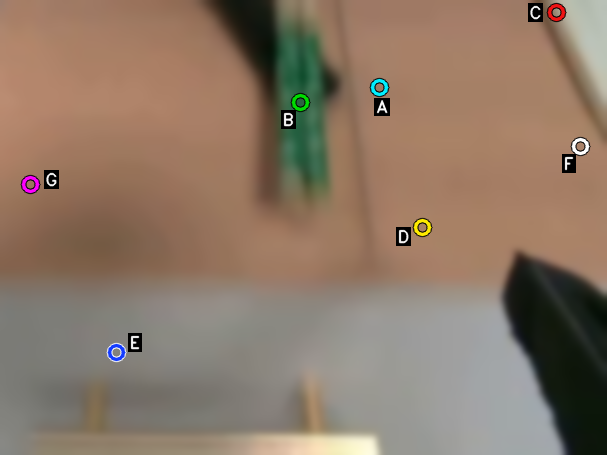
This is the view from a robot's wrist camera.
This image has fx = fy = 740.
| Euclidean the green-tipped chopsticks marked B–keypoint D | 4.9 cm |
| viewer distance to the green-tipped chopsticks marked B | 21.5 cm |
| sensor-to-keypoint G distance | 20.7 cm |
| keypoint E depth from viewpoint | 23.6 cm |
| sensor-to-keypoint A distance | 24.5 cm |
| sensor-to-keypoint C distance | 27.0 cm |
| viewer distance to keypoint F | 24.2 cm |
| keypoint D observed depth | 21.7 cm |
